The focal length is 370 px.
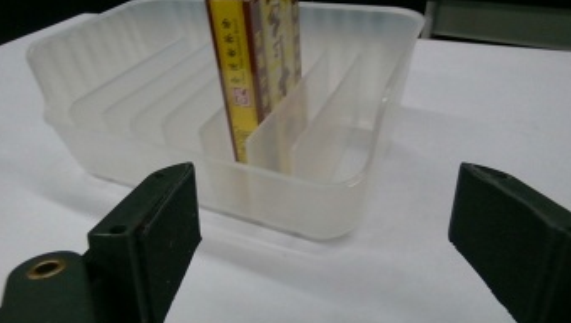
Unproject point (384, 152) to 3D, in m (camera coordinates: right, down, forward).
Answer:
(0.074, -0.007, 0.271)

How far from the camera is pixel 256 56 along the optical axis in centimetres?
18.3

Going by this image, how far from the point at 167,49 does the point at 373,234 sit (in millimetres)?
218

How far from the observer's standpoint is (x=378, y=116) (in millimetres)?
164

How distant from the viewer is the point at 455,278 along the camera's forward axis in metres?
0.188

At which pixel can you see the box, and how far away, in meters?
(256, 54), 0.183 meters

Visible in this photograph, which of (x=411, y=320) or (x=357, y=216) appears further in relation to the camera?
(x=357, y=216)

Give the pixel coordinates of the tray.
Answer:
(341, 197)

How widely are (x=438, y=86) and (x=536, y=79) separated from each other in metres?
0.095

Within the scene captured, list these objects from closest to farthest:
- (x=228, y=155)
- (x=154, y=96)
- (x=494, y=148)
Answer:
(x=228, y=155) < (x=154, y=96) < (x=494, y=148)

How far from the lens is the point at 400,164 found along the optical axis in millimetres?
262

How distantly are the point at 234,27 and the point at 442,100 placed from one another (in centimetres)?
22.7

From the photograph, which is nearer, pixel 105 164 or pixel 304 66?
pixel 105 164

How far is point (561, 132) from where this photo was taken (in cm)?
28.0

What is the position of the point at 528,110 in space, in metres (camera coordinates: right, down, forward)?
(0.208, -0.044, 0.308)

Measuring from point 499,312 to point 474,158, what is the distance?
121 millimetres

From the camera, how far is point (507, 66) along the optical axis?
0.375m

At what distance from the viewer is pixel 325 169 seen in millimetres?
241

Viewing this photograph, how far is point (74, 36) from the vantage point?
0.266m
